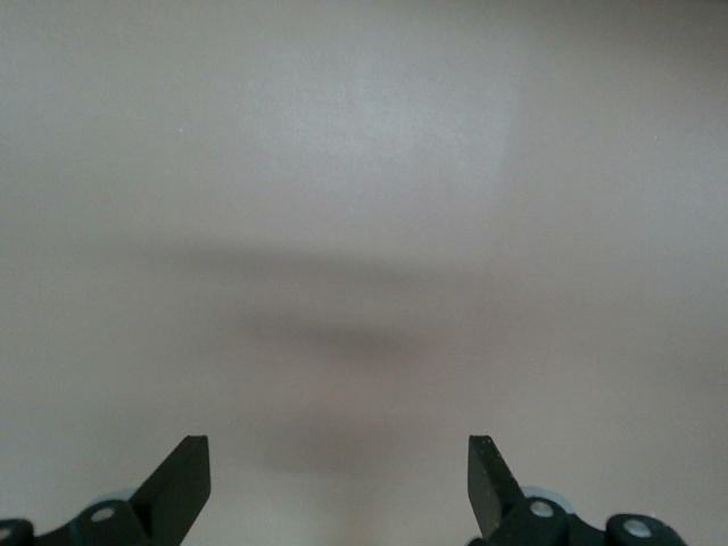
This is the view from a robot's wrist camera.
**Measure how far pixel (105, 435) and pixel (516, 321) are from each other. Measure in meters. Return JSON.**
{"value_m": 0.562}

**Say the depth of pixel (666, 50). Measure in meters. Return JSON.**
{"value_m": 0.506}

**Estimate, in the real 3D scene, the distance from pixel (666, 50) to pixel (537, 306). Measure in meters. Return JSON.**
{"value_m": 0.331}

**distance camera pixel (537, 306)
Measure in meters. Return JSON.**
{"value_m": 0.568}

